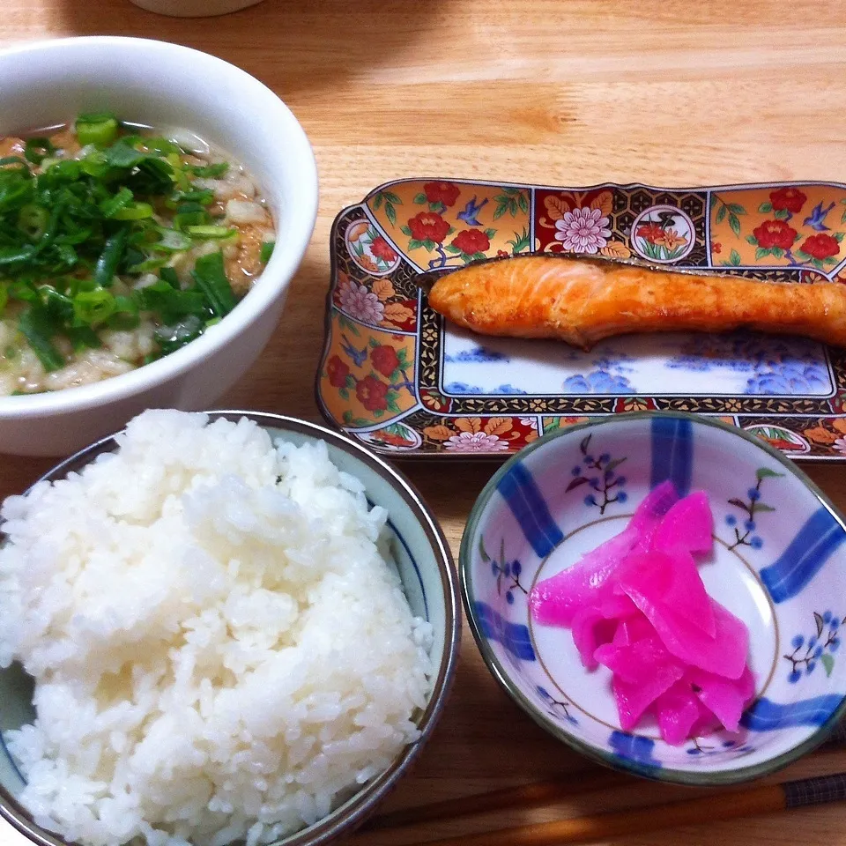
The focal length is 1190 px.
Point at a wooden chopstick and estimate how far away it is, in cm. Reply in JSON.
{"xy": [502, 798], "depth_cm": 30.0}
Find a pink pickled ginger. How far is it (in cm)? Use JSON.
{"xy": [656, 619], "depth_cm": 31.6}
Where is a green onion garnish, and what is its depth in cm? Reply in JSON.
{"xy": [214, 284], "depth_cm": 34.5}
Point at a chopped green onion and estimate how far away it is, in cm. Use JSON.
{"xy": [172, 301], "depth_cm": 33.9}
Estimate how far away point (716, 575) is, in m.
0.345
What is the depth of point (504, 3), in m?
0.493
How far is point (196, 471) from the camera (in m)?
0.289
